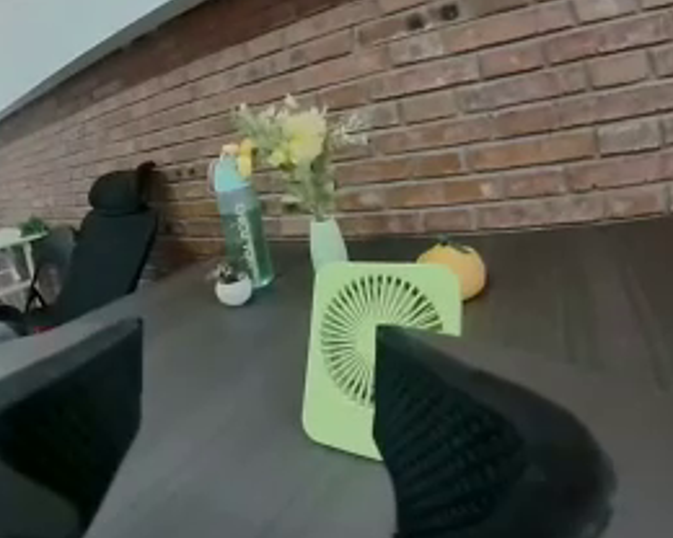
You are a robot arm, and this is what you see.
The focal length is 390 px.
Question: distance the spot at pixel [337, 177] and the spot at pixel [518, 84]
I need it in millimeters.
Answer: 434

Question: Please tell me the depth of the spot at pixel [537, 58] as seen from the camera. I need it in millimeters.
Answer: 628

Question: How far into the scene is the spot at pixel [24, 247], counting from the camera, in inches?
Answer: 64.7

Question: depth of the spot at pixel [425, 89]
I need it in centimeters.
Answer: 73.3

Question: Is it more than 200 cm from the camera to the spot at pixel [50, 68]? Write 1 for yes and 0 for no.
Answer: 0

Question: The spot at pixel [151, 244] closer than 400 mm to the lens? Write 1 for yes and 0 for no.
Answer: 0

